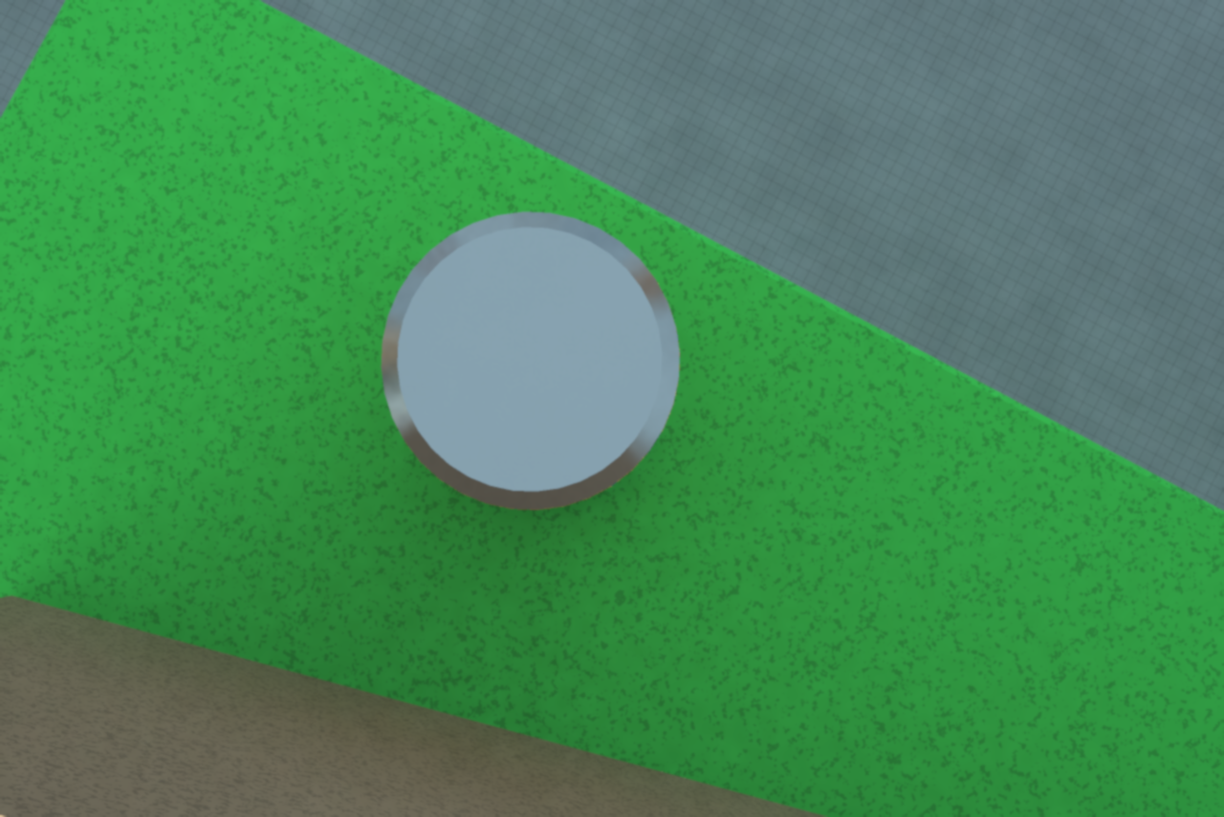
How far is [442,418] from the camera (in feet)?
1.219

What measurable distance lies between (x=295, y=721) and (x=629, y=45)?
31.93 inches

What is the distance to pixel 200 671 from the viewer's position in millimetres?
450

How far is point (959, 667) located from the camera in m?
0.492

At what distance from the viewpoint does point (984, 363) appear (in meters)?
1.147

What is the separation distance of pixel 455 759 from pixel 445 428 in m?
0.098

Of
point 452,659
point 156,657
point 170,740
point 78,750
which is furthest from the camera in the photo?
point 452,659

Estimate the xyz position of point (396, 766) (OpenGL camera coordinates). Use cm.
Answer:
(-5.0, -8.3, -39.4)

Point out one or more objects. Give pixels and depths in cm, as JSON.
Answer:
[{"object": "can", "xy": [530, 361], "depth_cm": 37.2}]

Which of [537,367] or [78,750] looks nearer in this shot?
[78,750]

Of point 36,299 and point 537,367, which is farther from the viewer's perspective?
point 36,299

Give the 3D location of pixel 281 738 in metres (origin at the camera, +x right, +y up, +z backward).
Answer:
(-0.076, -0.076, -0.391)

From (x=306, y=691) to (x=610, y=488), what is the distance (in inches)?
4.06

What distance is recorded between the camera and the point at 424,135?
497 mm

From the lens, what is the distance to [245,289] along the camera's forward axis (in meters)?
0.495

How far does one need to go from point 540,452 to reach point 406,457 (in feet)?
0.424

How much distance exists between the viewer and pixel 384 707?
0.472m

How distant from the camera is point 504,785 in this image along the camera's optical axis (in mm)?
406
